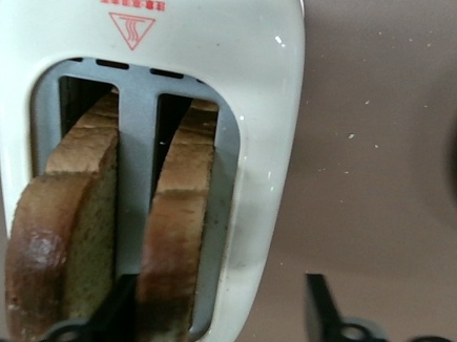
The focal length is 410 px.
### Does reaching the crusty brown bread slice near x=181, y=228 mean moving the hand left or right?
left

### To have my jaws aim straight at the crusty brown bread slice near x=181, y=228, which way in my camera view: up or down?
up

